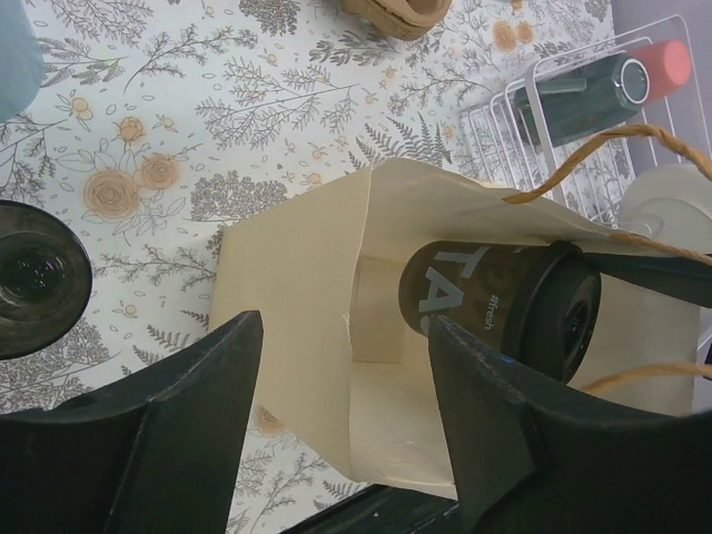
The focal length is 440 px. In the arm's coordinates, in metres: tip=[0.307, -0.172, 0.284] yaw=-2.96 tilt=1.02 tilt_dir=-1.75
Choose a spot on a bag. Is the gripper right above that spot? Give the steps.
Bag: pixel (329, 375)
Spot straight below the gripper: (196, 304)
Error right in the picture ~ 0.007 m
Error up in the picture ~ -0.023 m
Picture right, in the arm's axes = (cos(yaw), sin(yaw)) = (cos(-2.96), sin(-2.96)) = (-0.984, -0.181)
Picture up, in the arm's axes = (-sin(yaw), cos(yaw)) = (0.181, -0.984)
Move = error right * picture right + error up * picture up = 0.007 * (-0.984, -0.181) + (-0.023) * (0.181, -0.984) = (-0.011, 0.021) m
Target = tip + move = (0.307, -0.172) + (-0.011, 0.021) = (0.296, -0.151) m
Length of the move = sqrt((-0.011)**2 + 0.021**2) = 0.024 m
Lined up (within 0.02 m)? 0.024 >= 0.02, so no
